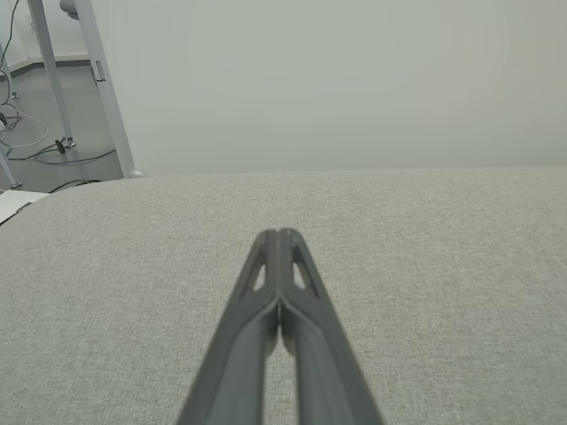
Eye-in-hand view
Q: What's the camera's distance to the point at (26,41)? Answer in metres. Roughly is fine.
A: Maybe 2.64 m.
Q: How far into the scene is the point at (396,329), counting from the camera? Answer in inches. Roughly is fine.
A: Estimated at 10 in.
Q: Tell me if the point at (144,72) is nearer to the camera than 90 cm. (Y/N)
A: Y
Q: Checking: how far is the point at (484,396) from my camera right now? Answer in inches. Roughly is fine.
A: The camera is 9 in from the point at (484,396).
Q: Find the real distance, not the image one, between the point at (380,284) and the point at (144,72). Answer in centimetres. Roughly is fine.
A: Approximately 56 cm.
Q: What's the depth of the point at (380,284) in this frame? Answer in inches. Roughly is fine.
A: The depth is 11 in.
